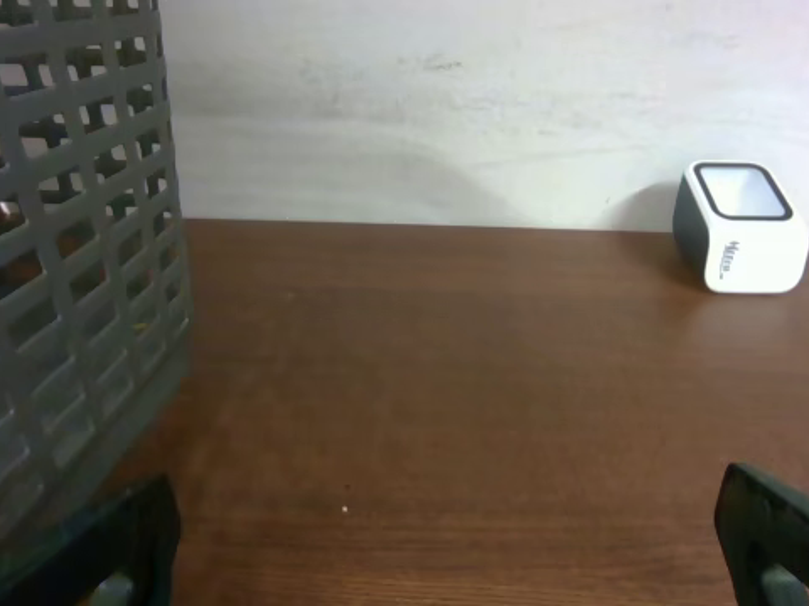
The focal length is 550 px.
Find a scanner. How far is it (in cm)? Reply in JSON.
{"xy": [740, 228], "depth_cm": 47.7}
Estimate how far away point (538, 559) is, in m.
0.271
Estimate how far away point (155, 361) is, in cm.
34.1
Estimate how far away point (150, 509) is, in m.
0.089
